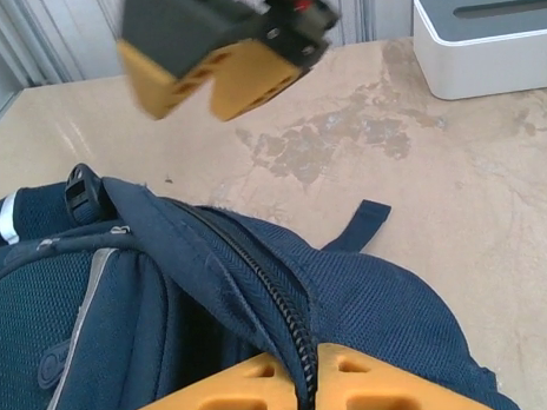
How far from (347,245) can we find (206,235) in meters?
0.24

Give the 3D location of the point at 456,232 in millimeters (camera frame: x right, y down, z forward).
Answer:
(136, 20, 332)

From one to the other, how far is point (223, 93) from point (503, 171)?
233 millimetres

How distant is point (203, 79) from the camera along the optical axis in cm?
22.3

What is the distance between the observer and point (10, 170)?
0.50 metres

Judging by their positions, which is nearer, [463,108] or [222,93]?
[222,93]

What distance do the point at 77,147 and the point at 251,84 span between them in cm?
28.4

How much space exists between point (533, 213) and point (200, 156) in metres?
0.30

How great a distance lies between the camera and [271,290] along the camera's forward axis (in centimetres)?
9.4

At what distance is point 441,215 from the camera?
34.6 centimetres

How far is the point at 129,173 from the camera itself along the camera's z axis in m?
0.46

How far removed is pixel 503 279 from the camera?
29.7 cm

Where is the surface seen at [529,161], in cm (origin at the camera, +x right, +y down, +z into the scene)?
(21.2, -3.6, 36.5)

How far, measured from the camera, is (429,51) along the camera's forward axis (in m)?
0.43

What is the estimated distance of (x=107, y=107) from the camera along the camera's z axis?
55.5 centimetres

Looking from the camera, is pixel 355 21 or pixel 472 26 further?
pixel 355 21

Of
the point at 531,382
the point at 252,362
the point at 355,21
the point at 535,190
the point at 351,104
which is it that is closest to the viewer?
the point at 252,362

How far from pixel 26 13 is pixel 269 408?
0.70 meters

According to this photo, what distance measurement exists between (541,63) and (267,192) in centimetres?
28.2

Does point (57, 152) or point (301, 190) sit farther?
point (57, 152)

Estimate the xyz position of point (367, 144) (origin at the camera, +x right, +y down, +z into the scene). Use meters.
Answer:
(0.087, -0.056, 0.420)

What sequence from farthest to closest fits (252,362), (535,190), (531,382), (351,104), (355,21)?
(355,21), (351,104), (535,190), (531,382), (252,362)

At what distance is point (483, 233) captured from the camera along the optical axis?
32.6 centimetres
